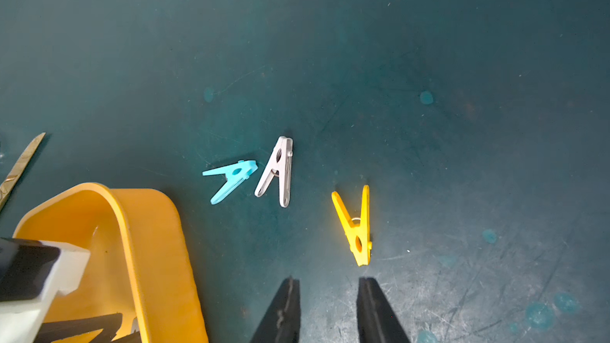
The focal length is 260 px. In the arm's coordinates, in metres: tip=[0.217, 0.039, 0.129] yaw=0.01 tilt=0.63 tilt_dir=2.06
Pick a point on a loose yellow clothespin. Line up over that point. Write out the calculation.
Loose yellow clothespin: at (355, 230)
Where the gripper would land: (370, 233)
Error right in the picture ~ -0.012 m
Error up in the picture ~ 0.002 m
Picture right, in the arm's axes = (cos(yaw), sin(yaw)) = (cos(0.01), sin(0.01)) = (1.000, 0.010)
Picture up, in the arm's axes = (-sin(yaw), cos(yaw)) = (-0.010, 1.000)
Move = error right * picture right + error up * picture up = -0.012 * (1.000, 0.010) + 0.002 * (-0.010, 1.000) = (-0.012, 0.002) m
Target = tip + move = (0.217, 0.039) + (-0.012, 0.002) = (0.205, 0.041) m
Length of the move = sqrt((-0.012)**2 + 0.002**2) = 0.012 m
Lined up to begin with (within 0.02 m)? 0.012 < 0.02, so yes
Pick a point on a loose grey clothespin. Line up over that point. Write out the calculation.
Loose grey clothespin: at (277, 172)
Where the gripper would land: (370, 233)
Error right in the picture ~ -0.085 m
Error up in the picture ~ 0.045 m
Picture right, in the arm's axes = (cos(yaw), sin(yaw)) = (cos(0.01), sin(0.01)) = (1.000, 0.010)
Picture up, in the arm's axes = (-sin(yaw), cos(yaw)) = (-0.010, 1.000)
Move = error right * picture right + error up * picture up = -0.085 * (1.000, 0.010) + 0.045 * (-0.010, 1.000) = (-0.085, 0.044) m
Target = tip + move = (0.217, 0.039) + (-0.085, 0.044) = (0.132, 0.083) m
Length of the move = sqrt((-0.085)**2 + 0.044**2) = 0.096 m
Lined up to begin with (within 0.02 m)? 0.096 >= 0.02, so no
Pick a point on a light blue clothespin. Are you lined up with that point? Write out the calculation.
Light blue clothespin: at (230, 179)
Where the gripper would land: (370, 233)
Error right in the picture ~ -0.134 m
Error up in the picture ~ 0.038 m
Picture right, in the arm's axes = (cos(yaw), sin(yaw)) = (cos(0.01), sin(0.01)) = (1.000, 0.010)
Picture up, in the arm's axes = (-sin(yaw), cos(yaw)) = (-0.010, 1.000)
Move = error right * picture right + error up * picture up = -0.134 * (1.000, 0.010) + 0.038 * (-0.010, 1.000) = (-0.134, 0.037) m
Target = tip + move = (0.217, 0.039) + (-0.134, 0.037) = (0.083, 0.076) m
Length of the move = sqrt((-0.134)**2 + 0.037**2) = 0.139 m
Lined up (within 0.02 m)? 0.139 >= 0.02, so no
